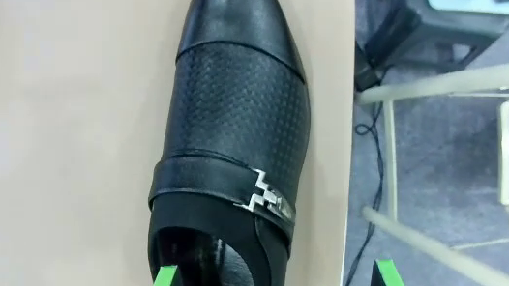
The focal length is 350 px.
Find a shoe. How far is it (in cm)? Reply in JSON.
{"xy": [234, 146], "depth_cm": 18.9}
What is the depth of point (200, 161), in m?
0.179
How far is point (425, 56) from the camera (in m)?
1.012
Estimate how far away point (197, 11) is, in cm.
21.2
